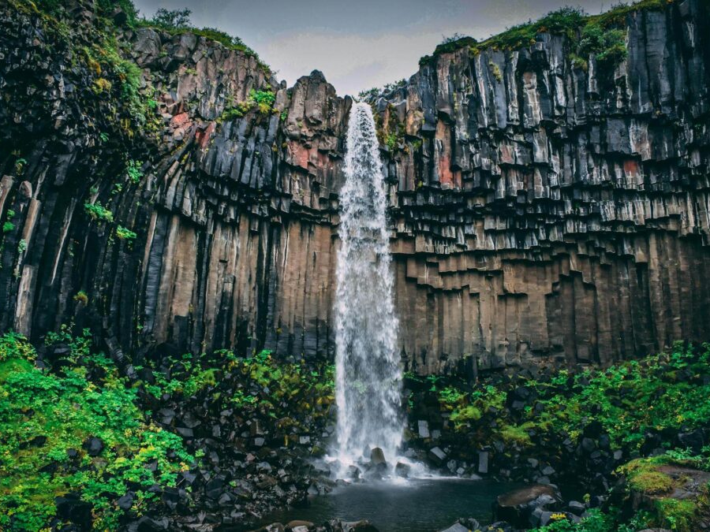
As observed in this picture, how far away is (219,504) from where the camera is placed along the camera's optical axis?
12236 millimetres

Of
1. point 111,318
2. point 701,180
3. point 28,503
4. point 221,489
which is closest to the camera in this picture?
point 28,503

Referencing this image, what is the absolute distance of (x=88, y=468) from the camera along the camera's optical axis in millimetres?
10962

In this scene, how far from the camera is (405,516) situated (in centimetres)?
1234

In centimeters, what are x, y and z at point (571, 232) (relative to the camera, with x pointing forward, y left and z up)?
(1990, -820, 128)

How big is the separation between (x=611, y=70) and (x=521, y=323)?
10.1 metres

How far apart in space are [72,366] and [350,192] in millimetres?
11671

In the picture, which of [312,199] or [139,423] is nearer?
[139,423]

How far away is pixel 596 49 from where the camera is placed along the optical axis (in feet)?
65.3

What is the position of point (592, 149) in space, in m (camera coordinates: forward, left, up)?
(19.64, -8.89, 4.36)

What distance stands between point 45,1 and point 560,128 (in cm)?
1748

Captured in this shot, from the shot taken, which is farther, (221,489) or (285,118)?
(285,118)

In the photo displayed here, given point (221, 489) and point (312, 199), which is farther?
point (312, 199)

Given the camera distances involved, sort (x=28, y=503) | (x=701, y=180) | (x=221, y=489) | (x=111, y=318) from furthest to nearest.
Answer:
(x=701, y=180), (x=111, y=318), (x=221, y=489), (x=28, y=503)

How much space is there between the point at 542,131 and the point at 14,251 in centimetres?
1787

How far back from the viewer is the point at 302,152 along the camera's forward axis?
66.6 feet

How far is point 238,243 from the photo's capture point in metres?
19.1

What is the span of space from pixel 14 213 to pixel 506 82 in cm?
1729

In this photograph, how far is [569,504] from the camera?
10.8 meters

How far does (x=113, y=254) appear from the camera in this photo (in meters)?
15.7

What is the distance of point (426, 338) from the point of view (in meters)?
21.2

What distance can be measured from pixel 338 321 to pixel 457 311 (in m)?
4.90

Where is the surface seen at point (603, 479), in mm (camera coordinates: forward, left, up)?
(14307, -6775, -5819)
